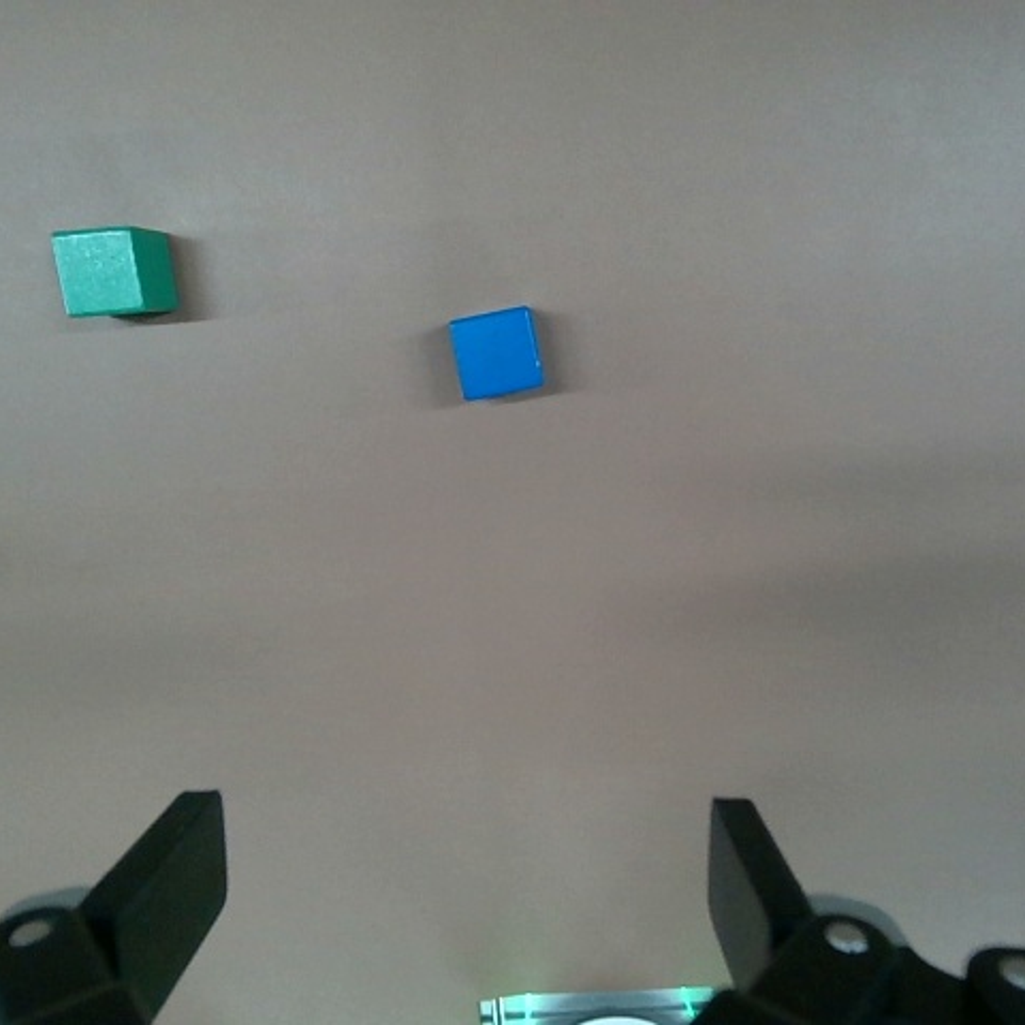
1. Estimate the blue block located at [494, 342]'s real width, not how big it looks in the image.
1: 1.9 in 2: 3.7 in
1
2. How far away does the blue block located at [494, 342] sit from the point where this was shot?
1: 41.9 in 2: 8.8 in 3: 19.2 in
3
